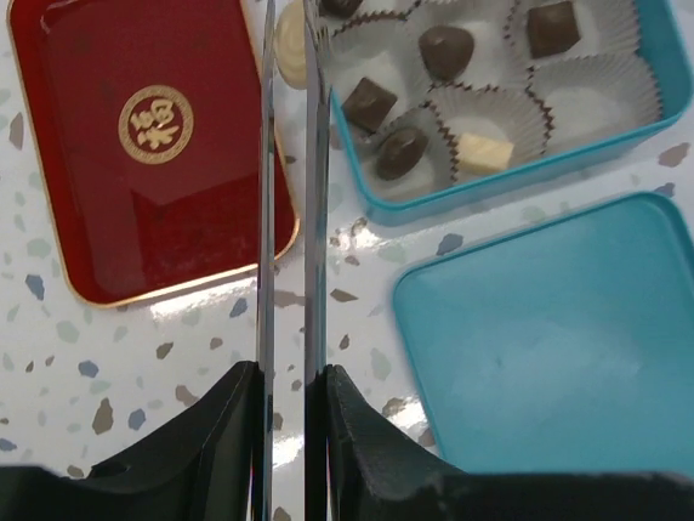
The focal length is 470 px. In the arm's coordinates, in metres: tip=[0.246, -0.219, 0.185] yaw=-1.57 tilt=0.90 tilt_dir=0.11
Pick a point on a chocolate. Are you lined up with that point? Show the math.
Chocolate: pixel (552, 24)
Going straight down, the gripper lands at: (335, 343)
Error right in the picture ≈ 0.137 m
Error up in the picture ≈ 0.199 m
Picture right, in the arm's axes = (cos(yaw), sin(yaw)) = (cos(-1.57), sin(-1.57)) = (0.001, -1.000)
Picture up, in the arm's axes = (-sin(yaw), cos(yaw)) = (1.000, 0.001)
Move = error right * picture right + error up * picture up = 0.137 * (0.001, -1.000) + 0.199 * (1.000, 0.001) = (0.199, -0.137) m
Goal = tip + move = (0.246, -0.219) + (0.199, -0.137) = (0.445, -0.356) m
Distance to move = sqrt(0.199^2 + (-0.137)^2) = 0.242 m
Lined up (within 0.02 m)? 0.242 >= 0.02, so no
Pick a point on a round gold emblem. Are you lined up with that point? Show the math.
Round gold emblem: pixel (155, 118)
Going straight down, the gripper lands at: (335, 343)
Error right in the picture ≈ -0.128 m
Error up in the picture ≈ 0.159 m
Picture right, in the arm's axes = (cos(yaw), sin(yaw)) = (cos(-1.57), sin(-1.57)) = (0.001, -1.000)
Picture up, in the arm's axes = (-sin(yaw), cos(yaw)) = (1.000, 0.001)
Move = error right * picture right + error up * picture up = -0.128 * (0.001, -1.000) + 0.159 * (1.000, 0.001) = (0.159, 0.128) m
Goal = tip + move = (0.246, -0.219) + (0.159, 0.128) = (0.405, -0.091) m
Distance to move = sqrt(0.159^2 + 0.128^2) = 0.204 m
Lined up (within 0.02 m)? 0.204 >= 0.02, so no
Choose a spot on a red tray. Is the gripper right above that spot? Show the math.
Red tray: pixel (142, 88)
Going straight down, the gripper lands at: (335, 343)
Error right in the picture ≈ -0.139 m
Error up in the picture ≈ 0.182 m
Picture right, in the arm's axes = (cos(yaw), sin(yaw)) = (cos(-1.57), sin(-1.57)) = (0.001, -1.000)
Picture up, in the arm's axes = (-sin(yaw), cos(yaw)) = (1.000, 0.001)
Move = error right * picture right + error up * picture up = -0.139 * (0.001, -1.000) + 0.182 * (1.000, 0.001) = (0.182, 0.139) m
Goal = tip + move = (0.246, -0.219) + (0.182, 0.139) = (0.428, -0.080) m
Distance to move = sqrt(0.182^2 + 0.139^2) = 0.229 m
Lined up (within 0.02 m)? 0.229 >= 0.02, so no
